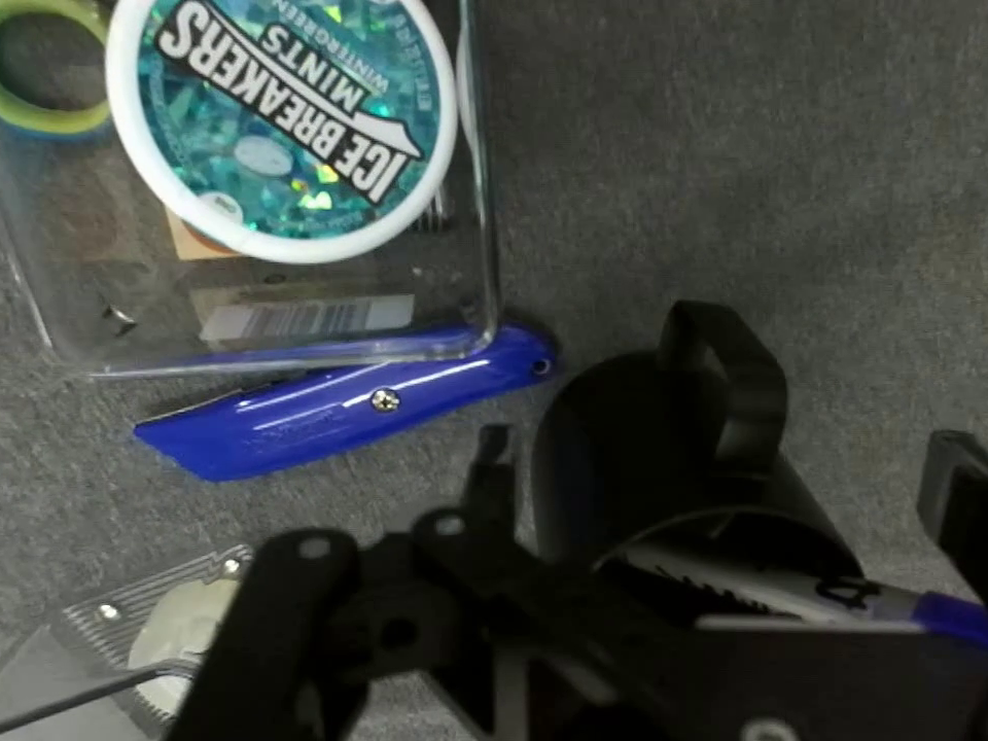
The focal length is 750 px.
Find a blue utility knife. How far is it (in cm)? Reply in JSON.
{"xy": [340, 408], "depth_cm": 25.4}
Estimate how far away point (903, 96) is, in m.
0.245
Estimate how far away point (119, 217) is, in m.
0.229
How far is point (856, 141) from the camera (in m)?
0.250
